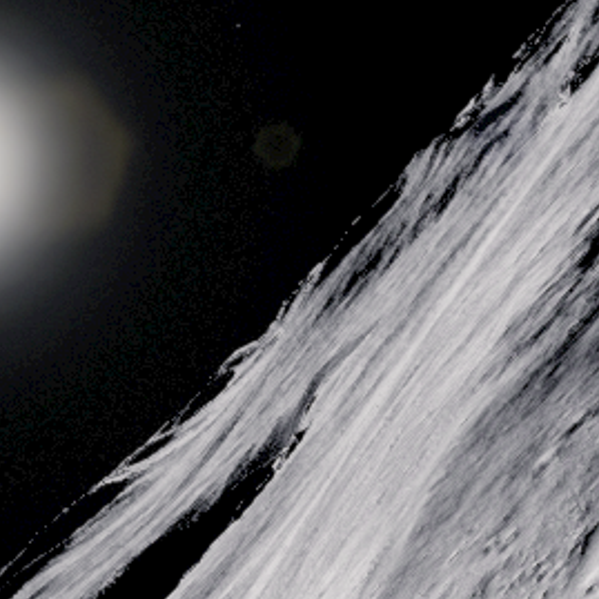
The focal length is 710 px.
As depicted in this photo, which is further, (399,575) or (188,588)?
(188,588)

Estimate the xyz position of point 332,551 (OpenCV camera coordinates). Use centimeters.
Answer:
(122, 724, 2380)

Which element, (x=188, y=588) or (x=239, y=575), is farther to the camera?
(x=188, y=588)

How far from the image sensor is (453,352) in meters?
28.8

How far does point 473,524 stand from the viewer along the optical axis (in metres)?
13.4

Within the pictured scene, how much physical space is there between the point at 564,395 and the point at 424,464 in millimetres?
6044

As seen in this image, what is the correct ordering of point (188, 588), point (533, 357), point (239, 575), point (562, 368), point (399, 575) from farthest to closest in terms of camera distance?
point (188, 588), point (239, 575), point (533, 357), point (562, 368), point (399, 575)

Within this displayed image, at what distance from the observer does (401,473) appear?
2164 centimetres

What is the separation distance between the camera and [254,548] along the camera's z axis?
61.7 meters

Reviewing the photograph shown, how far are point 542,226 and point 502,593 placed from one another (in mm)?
26210

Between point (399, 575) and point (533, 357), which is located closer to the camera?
point (399, 575)

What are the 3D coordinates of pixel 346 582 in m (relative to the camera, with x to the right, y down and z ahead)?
(1.26, 6.33, 18.58)

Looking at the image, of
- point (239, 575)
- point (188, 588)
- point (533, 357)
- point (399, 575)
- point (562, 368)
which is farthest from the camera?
point (188, 588)

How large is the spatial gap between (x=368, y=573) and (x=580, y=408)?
6.41 metres

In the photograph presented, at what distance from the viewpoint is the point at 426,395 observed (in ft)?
89.4

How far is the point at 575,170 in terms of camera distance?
131 feet

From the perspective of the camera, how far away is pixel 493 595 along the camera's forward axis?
34.8 feet

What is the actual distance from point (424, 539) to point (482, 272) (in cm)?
2780

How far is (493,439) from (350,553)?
252 inches

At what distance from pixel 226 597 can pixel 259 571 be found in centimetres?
717

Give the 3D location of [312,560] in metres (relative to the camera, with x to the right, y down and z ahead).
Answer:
(0.69, 8.31, 26.51)

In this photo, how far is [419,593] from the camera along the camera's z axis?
13.1m

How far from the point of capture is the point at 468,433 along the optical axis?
17778 millimetres
